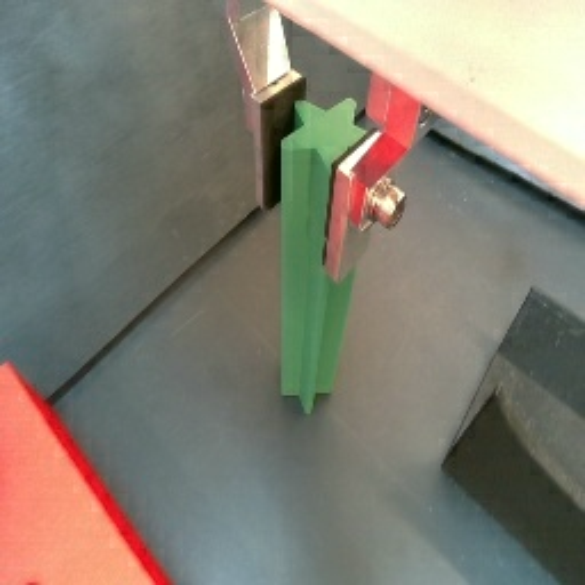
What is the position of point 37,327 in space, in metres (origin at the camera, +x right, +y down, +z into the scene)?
(-0.163, 0.016, 0.234)

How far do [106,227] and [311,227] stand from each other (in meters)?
0.180

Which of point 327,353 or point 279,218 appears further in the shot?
point 279,218

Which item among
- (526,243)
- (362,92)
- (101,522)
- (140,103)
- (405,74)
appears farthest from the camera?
(362,92)

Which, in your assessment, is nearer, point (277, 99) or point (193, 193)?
point (277, 99)

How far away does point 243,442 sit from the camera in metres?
0.229

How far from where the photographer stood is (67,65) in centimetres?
24.3

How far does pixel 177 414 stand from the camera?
0.782ft

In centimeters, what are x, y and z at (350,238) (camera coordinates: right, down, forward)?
(2.1, -1.4, 11.5)

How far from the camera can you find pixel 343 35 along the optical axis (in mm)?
79

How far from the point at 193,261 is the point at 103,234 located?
0.066 metres

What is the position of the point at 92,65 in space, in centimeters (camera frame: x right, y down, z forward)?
(-13.7, -12.2, 25.1)

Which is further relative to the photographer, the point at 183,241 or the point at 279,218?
the point at 279,218

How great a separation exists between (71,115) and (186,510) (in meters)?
0.211

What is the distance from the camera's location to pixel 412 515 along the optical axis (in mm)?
206

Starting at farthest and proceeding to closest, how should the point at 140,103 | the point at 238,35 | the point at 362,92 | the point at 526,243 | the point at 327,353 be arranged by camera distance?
the point at 362,92 → the point at 526,243 → the point at 140,103 → the point at 327,353 → the point at 238,35

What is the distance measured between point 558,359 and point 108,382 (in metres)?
0.301

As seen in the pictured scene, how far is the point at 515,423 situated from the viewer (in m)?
0.162

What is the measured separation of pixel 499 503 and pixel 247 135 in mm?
271

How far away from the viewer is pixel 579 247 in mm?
298

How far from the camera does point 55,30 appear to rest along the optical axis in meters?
0.240

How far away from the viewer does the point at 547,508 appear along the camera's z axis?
16.9cm

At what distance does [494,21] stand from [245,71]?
8.2 centimetres
